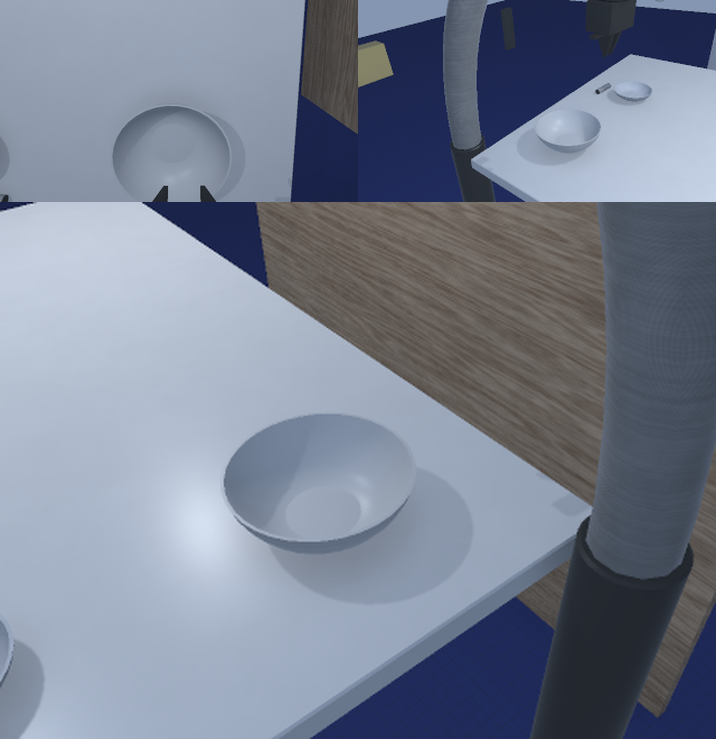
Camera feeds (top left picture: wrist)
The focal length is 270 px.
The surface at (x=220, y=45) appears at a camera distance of 37.6cm.
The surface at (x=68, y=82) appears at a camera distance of 39.5cm.
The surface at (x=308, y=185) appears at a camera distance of 125.4cm.
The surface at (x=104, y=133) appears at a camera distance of 42.1cm.
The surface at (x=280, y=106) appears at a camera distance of 40.6cm.
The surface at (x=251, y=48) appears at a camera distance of 37.8cm.
